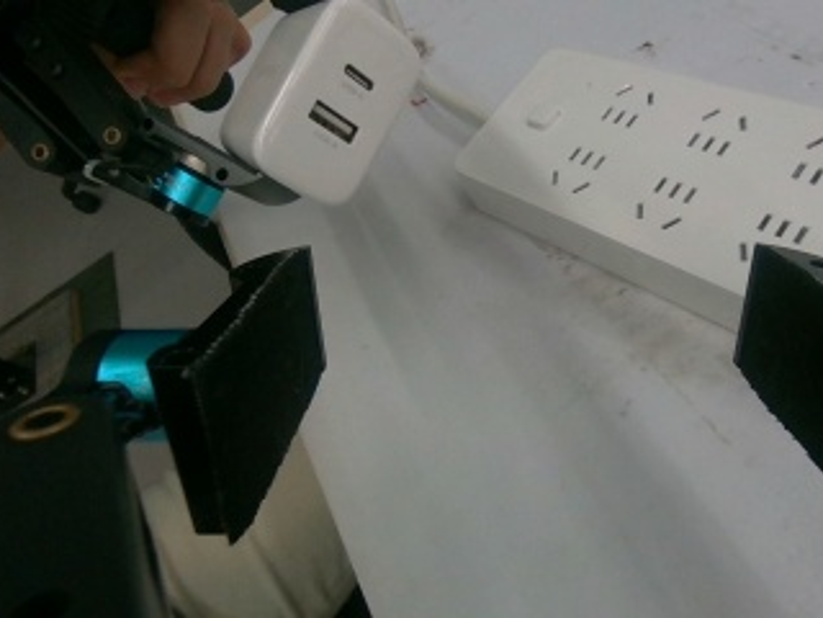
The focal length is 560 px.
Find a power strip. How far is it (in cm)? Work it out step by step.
Location: (654, 168)
Endpoints: (726, 325), (778, 101)
Size in the image = sqrt((778 - 726)^2 + (325 - 101)^2) = 230 px
Actual size: about 9.2 cm
Distance = focal length * actual size / size in the image = 560 * 9.2 / 230 = 22.4 cm
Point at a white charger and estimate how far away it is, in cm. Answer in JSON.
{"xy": [320, 96], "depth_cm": 13.5}
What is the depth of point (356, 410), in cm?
25.4
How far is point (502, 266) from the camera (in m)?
0.27
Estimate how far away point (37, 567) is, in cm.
4.7
